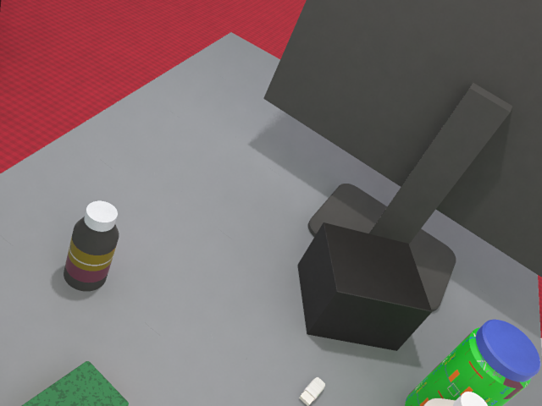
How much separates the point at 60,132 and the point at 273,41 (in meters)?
1.578

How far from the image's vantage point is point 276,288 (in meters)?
0.709

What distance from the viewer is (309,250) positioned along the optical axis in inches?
28.61

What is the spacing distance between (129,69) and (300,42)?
1727 millimetres

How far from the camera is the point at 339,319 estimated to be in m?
0.656

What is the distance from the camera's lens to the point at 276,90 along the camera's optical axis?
2.710 ft

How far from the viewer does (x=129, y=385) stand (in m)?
0.541

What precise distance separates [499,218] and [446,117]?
15.7 cm

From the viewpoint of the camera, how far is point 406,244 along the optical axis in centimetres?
73.8

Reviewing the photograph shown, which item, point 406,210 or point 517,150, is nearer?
point 517,150

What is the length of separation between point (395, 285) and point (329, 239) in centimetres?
9.4

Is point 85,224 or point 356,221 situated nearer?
point 85,224

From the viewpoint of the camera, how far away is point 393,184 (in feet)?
3.301

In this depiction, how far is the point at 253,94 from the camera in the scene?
3.468ft

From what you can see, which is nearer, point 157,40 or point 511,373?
point 511,373

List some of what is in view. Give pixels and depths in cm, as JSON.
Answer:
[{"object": "monitor", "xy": [426, 118], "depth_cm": 74.4}, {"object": "plug", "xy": [312, 391], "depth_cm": 60.5}]

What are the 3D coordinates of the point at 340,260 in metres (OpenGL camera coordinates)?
(0.081, -0.067, -0.663)

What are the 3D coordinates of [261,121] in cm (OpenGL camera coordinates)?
(-1.7, 14.4, -99.5)
